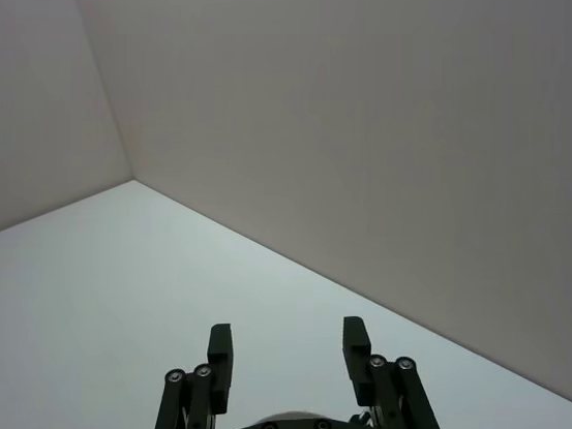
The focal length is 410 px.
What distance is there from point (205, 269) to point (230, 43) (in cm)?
29.8

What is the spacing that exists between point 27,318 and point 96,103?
1.412 ft

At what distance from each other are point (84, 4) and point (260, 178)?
18.58 inches

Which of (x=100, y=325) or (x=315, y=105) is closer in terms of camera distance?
(x=315, y=105)

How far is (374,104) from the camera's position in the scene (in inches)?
14.88

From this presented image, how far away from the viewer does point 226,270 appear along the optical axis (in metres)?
0.566

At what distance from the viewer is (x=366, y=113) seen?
0.389 m

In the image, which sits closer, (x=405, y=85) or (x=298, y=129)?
(x=405, y=85)

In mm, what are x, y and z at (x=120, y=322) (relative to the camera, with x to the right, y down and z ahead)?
(-206, 134, 500)

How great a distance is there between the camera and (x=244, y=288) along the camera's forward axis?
0.529 m

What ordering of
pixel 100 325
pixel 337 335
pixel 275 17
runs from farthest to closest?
pixel 100 325, pixel 337 335, pixel 275 17

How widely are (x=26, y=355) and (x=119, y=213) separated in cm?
31.5

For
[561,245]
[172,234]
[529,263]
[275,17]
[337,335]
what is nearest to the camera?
[561,245]

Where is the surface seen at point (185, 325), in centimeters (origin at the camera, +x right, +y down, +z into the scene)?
(-12.0, 13.3, 48.4)

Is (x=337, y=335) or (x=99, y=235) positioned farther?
(x=99, y=235)

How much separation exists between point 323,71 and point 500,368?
1.094ft

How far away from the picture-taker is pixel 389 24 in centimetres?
33.5

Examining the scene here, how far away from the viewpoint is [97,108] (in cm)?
77.7

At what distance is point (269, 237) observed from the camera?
0.597m

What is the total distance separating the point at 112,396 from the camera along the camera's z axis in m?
0.408

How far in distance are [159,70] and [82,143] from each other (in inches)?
10.91

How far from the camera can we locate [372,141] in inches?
15.65

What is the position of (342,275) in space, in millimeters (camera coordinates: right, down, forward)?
(71, 77, 515)
